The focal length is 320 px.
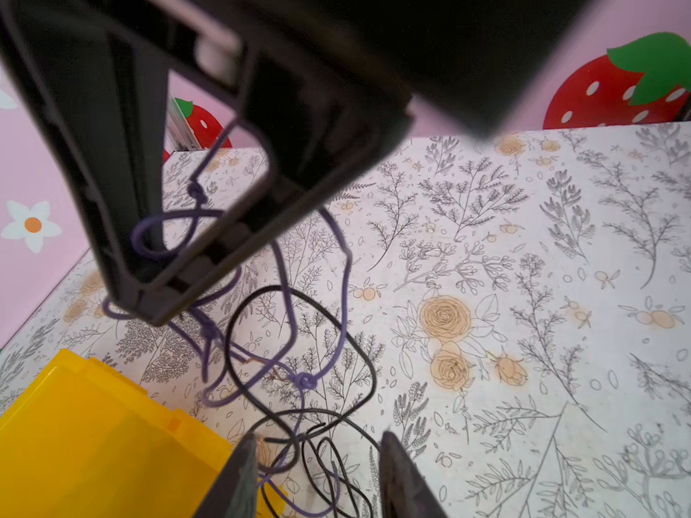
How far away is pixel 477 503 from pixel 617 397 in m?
0.106

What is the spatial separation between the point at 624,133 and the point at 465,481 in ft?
1.143

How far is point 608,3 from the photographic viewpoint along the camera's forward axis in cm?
32.3

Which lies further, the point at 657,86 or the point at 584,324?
the point at 657,86

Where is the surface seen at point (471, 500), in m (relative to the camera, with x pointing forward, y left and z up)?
(0.189, -0.072, -0.130)

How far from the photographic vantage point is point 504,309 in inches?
10.00

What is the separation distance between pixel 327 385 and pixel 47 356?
1.014 ft

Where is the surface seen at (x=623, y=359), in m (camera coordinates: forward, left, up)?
(0.219, -0.178, -0.060)

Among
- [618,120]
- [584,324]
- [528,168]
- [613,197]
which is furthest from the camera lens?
[618,120]

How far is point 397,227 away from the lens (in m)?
0.326

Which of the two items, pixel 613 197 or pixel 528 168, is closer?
pixel 613 197

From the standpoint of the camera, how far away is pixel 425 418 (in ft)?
0.715

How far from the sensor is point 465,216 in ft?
1.039

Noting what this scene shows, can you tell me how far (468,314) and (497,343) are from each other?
0.093 feet

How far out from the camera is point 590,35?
342mm

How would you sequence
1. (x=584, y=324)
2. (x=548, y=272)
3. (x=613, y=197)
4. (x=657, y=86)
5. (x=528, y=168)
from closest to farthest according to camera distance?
(x=584, y=324), (x=548, y=272), (x=613, y=197), (x=528, y=168), (x=657, y=86)

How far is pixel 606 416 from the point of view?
20.2cm

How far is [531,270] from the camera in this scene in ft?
0.886

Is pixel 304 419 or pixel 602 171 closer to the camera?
pixel 304 419

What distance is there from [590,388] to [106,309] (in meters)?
0.437

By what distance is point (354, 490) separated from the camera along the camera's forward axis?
0.656ft

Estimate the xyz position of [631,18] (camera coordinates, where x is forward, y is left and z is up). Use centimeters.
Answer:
(32.9, -27.1, 21.5)

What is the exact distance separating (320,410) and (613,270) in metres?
0.241
